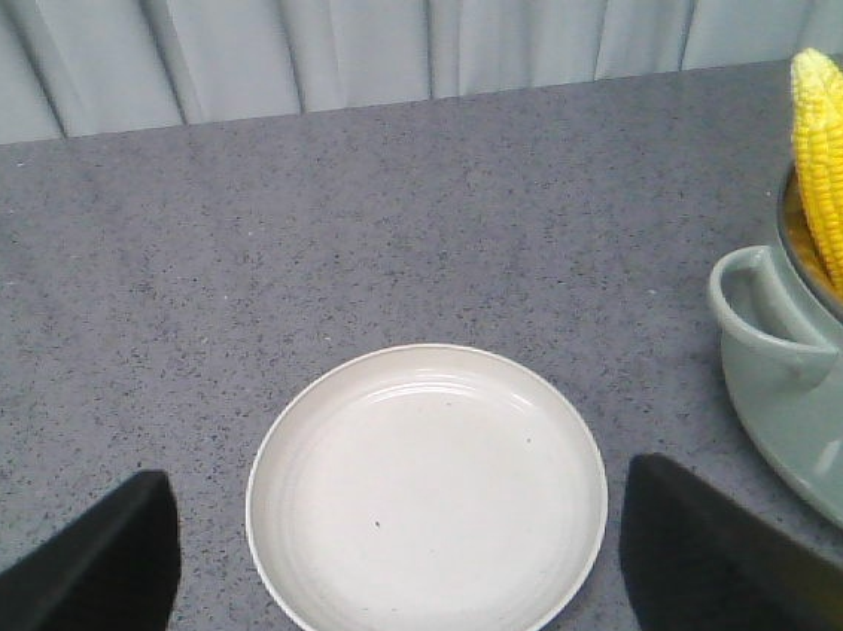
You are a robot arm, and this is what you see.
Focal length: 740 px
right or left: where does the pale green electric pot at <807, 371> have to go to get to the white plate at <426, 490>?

left

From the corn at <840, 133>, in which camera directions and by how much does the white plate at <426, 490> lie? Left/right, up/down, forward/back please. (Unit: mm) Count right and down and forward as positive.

(-183, 180, 82)

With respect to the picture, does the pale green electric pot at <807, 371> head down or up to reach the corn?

up

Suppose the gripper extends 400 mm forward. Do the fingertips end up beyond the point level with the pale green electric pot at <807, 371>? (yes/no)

Yes

